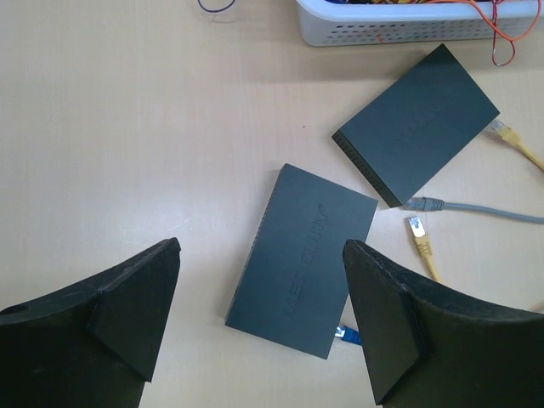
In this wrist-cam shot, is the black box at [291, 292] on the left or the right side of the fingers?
Pretty sure it's right.
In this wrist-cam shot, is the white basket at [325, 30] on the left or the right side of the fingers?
Pretty sure it's right.
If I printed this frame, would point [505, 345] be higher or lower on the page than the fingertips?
In the frame, point [505, 345] appears lower than the fingertips.
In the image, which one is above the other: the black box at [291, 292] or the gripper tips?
The gripper tips appear above the black box at [291, 292] in the image.
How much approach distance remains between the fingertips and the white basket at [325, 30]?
About 238mm along the axis.
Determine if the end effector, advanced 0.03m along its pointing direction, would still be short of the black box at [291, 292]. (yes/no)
Yes
